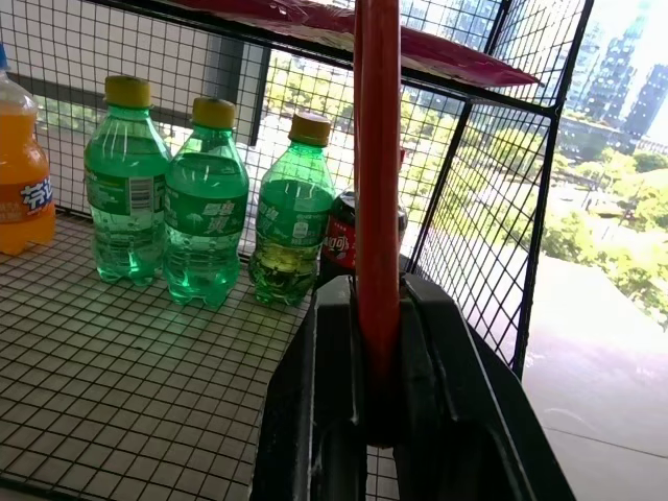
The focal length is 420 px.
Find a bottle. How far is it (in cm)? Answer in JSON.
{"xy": [126, 156], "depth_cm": 29.9}
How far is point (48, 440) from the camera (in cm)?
21.3
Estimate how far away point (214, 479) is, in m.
0.214
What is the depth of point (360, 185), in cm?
6.6
